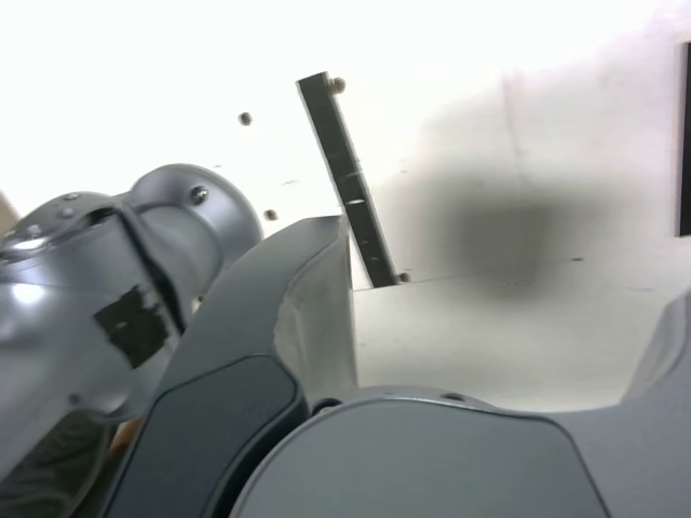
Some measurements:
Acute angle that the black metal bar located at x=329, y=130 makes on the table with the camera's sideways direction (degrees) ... 70
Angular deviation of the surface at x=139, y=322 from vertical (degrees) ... 12
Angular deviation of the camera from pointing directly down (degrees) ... 33
